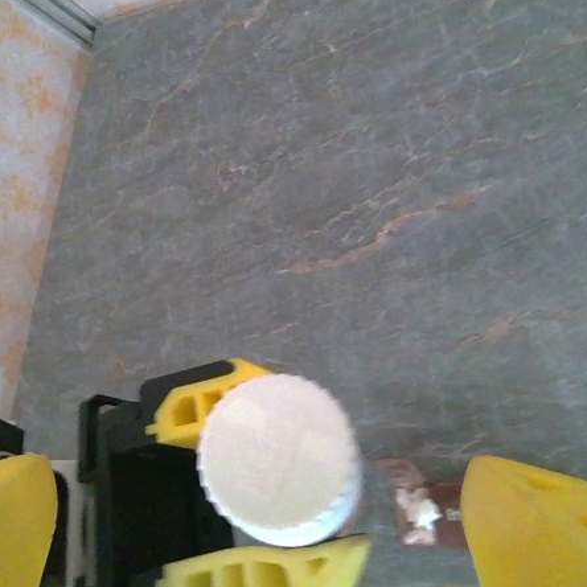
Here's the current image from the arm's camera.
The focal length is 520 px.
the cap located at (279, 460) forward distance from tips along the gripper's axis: 0.030 metres.
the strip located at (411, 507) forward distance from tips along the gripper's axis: 0.179 metres.
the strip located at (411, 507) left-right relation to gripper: Right.
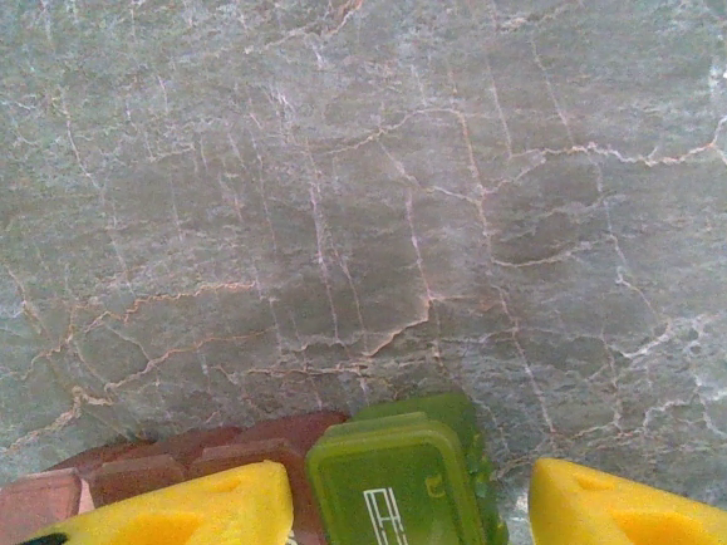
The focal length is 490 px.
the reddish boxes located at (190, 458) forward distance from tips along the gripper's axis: 0.007 metres.
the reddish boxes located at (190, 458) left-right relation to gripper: Left.
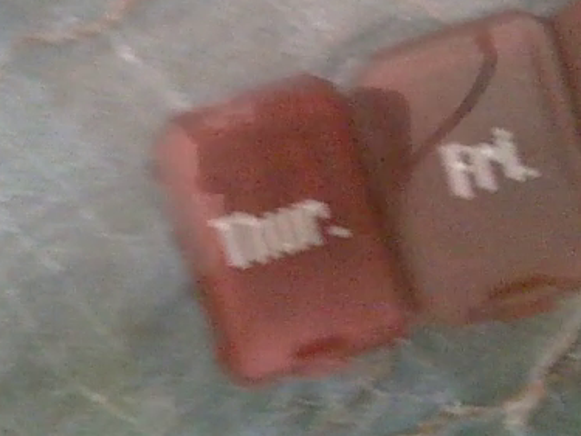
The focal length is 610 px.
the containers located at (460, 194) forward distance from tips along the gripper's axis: 0.010 metres.
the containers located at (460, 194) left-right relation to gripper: Right.
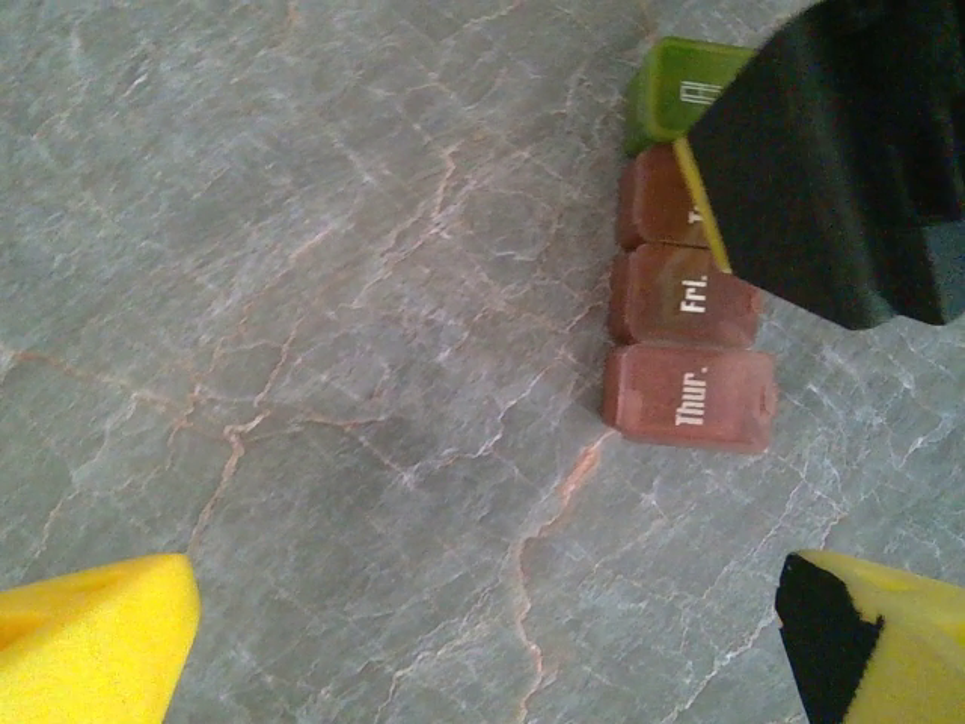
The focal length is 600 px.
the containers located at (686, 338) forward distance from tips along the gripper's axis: 0.086 metres.
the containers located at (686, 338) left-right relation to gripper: Right.
